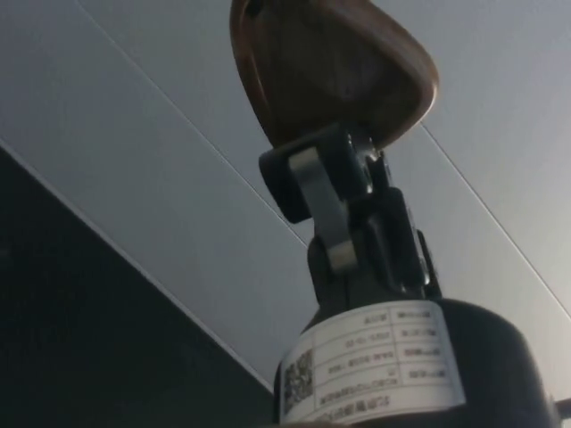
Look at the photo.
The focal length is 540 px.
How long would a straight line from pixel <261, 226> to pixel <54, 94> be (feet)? ~1.9 ft.
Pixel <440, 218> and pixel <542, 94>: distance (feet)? ~1.1 ft.
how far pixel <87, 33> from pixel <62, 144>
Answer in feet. ~0.9 ft.
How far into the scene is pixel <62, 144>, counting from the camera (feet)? ~4.4 ft.
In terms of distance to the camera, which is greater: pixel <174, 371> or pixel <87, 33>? Pixel <174, 371>.
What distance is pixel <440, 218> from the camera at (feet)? ~4.2 ft.
